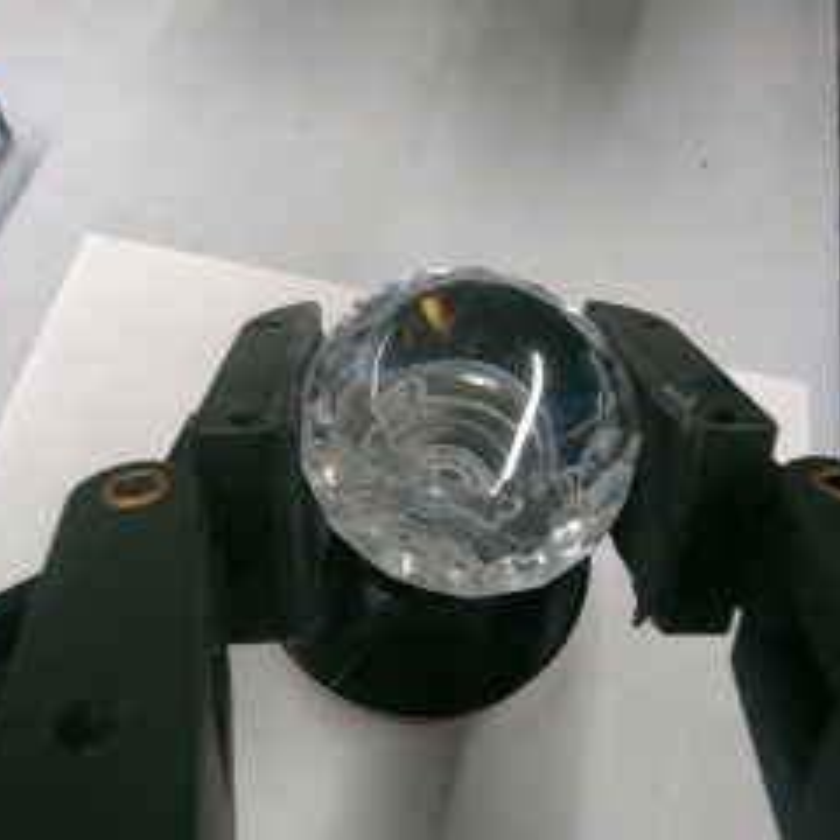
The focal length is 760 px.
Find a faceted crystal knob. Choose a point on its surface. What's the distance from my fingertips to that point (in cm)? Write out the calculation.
Where the fingertips would meet: pixel (447, 388), depth ~ 10.8 cm
Faceted crystal knob: pixel (470, 432), depth ~ 8.5 cm
Forward = object depth - fingertip depth = 8.5 - 10.8 = -2.3 cm
Right of the fingertips ~ 0.2 cm
Down from the fingertips ~ 0.6 cm
Distance = sqrt(forward**2 + right**2 + down**2) = sqrt((-2.3)**2 + 0.2**2 + 0.6**2) = 2.4 cm
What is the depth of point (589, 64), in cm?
18.6
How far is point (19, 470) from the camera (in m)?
0.13
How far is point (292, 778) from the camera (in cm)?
11.7
